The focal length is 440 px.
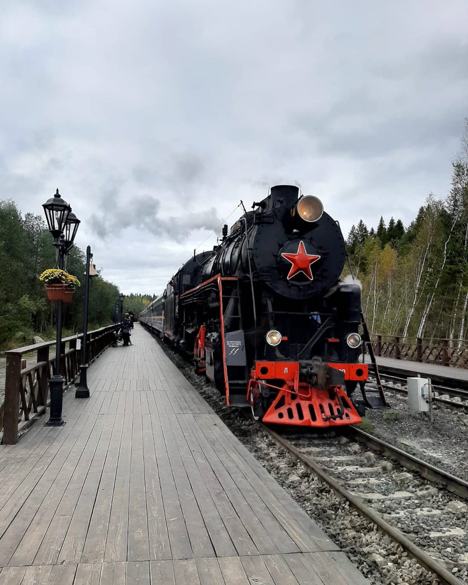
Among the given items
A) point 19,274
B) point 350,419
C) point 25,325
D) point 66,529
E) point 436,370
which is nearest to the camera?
point 66,529

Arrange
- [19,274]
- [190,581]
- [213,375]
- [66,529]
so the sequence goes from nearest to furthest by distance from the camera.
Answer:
[190,581]
[66,529]
[213,375]
[19,274]

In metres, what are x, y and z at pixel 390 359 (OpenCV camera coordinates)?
(5.88, 2.52, 16.59)

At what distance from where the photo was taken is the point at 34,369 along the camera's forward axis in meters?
5.57

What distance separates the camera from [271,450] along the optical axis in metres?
5.25

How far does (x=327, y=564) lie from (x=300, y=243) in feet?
14.6

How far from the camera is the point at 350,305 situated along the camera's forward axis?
20.7ft

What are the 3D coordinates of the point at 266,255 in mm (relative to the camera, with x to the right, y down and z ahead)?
(459, -528, 6262)

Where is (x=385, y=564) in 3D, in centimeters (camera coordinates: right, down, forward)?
(95, 170, 276)

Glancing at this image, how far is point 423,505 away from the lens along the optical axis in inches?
148

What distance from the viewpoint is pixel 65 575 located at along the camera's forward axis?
2240mm

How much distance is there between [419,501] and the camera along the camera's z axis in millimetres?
3863

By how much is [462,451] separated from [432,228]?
74.5 ft

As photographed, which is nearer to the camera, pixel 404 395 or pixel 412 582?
pixel 412 582

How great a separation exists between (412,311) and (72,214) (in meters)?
22.0

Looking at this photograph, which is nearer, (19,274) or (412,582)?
(412,582)

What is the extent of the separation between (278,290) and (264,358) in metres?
0.97

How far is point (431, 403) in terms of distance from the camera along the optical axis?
7.09m

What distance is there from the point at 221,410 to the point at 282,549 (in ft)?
17.1

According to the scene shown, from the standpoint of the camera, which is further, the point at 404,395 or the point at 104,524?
the point at 404,395

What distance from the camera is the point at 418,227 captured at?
37312 mm

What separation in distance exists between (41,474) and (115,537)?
1.45m

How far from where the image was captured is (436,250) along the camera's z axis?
23.9m
